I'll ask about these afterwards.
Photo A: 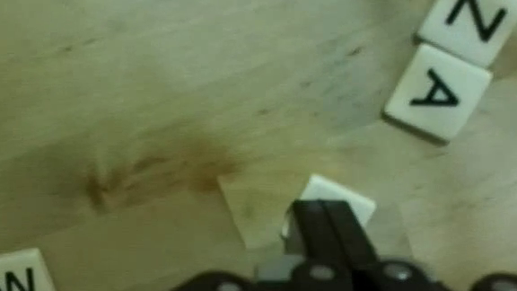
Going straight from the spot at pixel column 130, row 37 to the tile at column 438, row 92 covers 8 centimeters.
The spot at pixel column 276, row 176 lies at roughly 17 centimeters from the camera.
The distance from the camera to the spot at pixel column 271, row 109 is 17 centimeters.
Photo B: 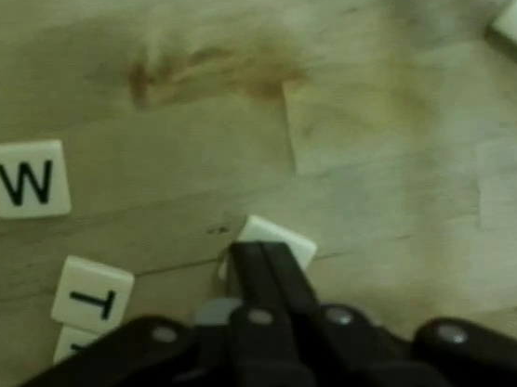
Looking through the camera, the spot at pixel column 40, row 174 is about 16 centimeters away.
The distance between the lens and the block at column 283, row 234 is 18 centimeters.
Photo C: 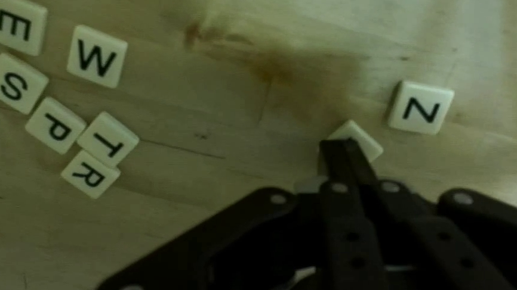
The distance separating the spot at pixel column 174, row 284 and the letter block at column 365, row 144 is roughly 11 centimeters.
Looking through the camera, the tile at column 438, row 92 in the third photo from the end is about 16 centimeters away.
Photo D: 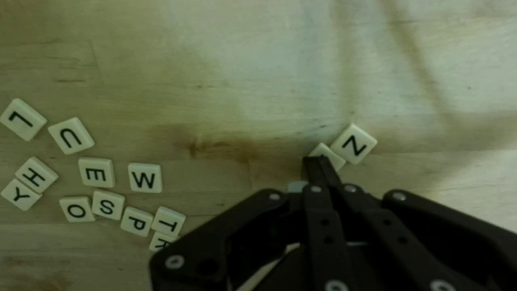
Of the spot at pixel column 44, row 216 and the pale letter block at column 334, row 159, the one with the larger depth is the spot at pixel column 44, row 216.
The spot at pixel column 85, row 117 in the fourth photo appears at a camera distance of 17 centimeters.
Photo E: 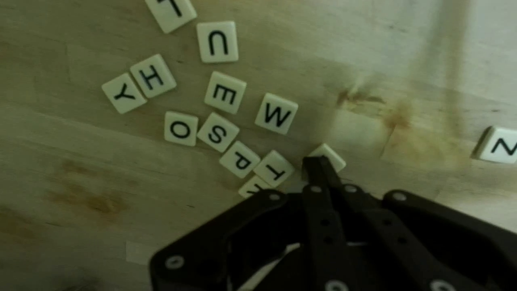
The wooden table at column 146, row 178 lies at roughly 20 centimeters from the camera.
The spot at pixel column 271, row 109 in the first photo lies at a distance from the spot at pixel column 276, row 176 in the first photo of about 2 centimeters.
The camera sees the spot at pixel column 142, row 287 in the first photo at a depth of 18 centimeters.
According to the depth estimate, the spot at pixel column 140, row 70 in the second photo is 16 centimeters from the camera.
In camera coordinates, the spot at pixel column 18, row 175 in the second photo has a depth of 16 centimeters.
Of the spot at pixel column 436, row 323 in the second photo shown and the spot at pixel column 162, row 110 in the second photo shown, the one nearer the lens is the spot at pixel column 436, row 323 in the second photo shown.
